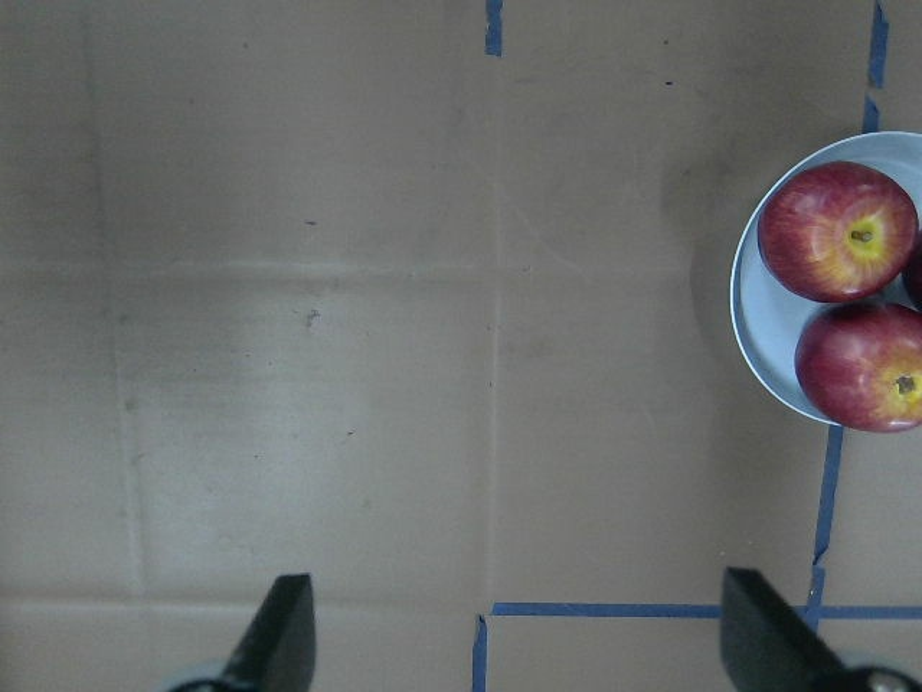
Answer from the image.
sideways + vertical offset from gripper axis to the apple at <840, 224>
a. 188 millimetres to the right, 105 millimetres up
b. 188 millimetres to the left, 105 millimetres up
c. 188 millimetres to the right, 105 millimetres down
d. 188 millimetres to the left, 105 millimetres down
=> a
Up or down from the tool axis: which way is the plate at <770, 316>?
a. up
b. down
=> a
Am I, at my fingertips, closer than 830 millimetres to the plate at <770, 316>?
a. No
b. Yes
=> b
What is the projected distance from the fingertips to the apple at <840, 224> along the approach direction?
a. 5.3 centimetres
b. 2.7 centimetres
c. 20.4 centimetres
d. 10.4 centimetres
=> c
